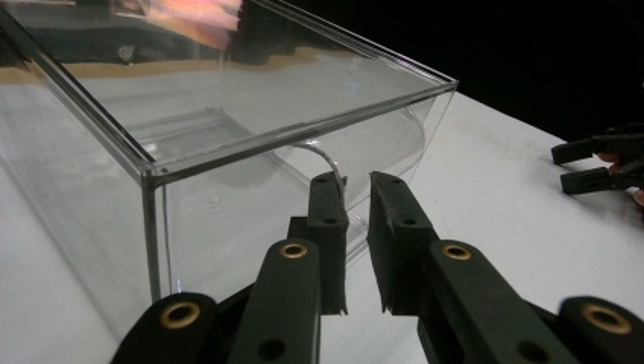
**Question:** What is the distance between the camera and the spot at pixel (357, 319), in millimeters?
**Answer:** 172 millimeters

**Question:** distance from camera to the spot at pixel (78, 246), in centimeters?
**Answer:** 16.3 centimeters

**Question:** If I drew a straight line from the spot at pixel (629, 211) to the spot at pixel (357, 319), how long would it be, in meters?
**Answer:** 0.380 meters

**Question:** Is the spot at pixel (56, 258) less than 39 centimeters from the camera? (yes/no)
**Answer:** yes

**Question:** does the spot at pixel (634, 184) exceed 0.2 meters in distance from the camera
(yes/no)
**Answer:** yes

